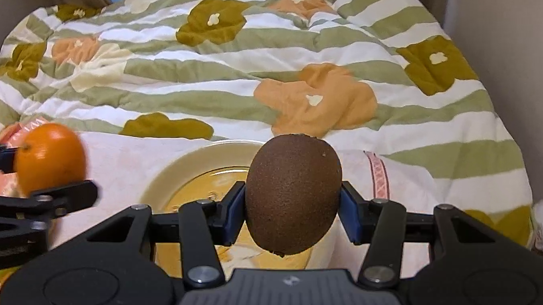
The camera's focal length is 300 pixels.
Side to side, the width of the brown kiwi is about 4.1 centimetres.
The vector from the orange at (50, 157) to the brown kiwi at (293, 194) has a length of 14.6 centimetres.
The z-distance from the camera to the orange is 13.6 centimetres.
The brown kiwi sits 11.7 centimetres from the camera.
